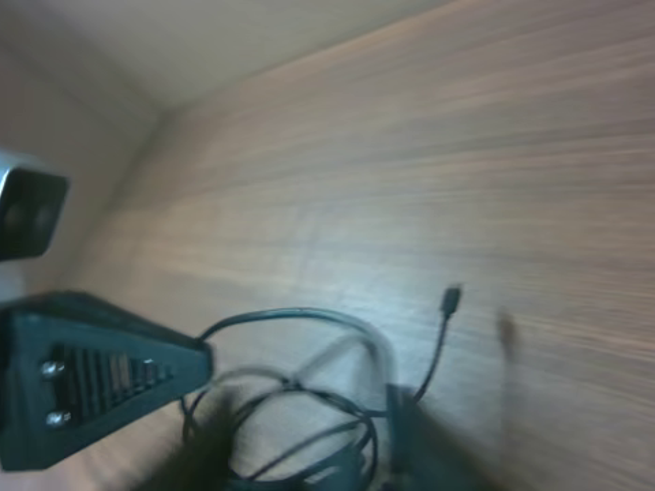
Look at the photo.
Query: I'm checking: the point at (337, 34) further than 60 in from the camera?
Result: no
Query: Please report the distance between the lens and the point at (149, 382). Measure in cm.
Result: 18.3 cm
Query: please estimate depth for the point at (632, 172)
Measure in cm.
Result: 28.4 cm
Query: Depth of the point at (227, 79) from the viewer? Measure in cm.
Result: 81.6 cm
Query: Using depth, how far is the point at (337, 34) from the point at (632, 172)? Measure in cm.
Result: 46.8 cm
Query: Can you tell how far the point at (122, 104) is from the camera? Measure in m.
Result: 0.926 m
